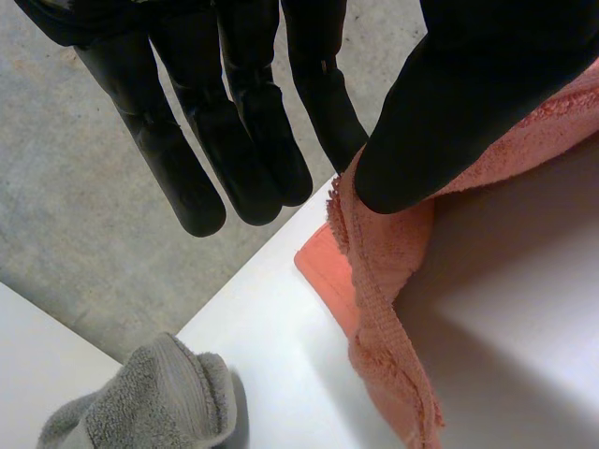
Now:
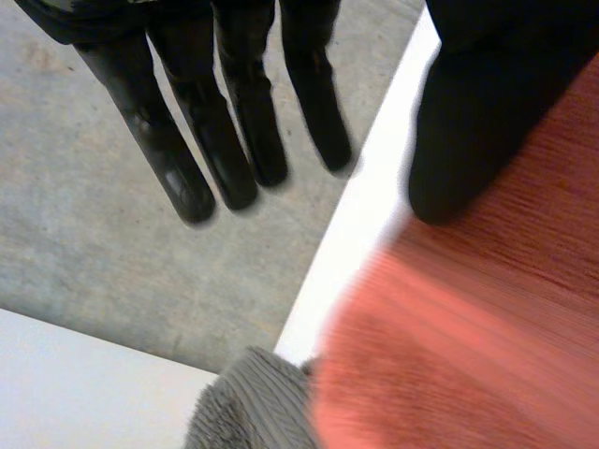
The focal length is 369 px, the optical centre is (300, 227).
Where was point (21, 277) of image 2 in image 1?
out of view
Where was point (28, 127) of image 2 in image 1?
[34, 100]
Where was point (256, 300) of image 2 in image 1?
[164, 304]
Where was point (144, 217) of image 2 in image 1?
[100, 206]
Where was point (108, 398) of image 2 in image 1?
[6, 344]
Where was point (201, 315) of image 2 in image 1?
[113, 300]
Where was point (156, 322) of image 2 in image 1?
[71, 293]
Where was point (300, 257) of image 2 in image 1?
[213, 282]
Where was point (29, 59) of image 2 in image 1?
[61, 52]
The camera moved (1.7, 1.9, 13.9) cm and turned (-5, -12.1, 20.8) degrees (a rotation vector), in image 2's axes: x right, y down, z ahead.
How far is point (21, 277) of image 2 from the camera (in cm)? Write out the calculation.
Same point in image 1: out of view, so can't triangulate
Depth ≈ 47.9 cm
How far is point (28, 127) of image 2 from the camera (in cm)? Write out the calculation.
Same point in image 1: (34, 100)
Lens distortion: small
Without the rotation = (34, 100) rotated by (5, 12.1, -20.8) degrees = (104, 162)
Disparity in x = 104 - 28 = 76 px
Pixels from centre = 104 - 300 = -196 px
Depth = (focal length × move right - pixels from centre × move ahead) / disparity = (369 × 1.7 - (-196) × 13.9) / 76 = (627.3 - (-2724.4)) / 76 = 3351.7 / 76 = 44.1 cm
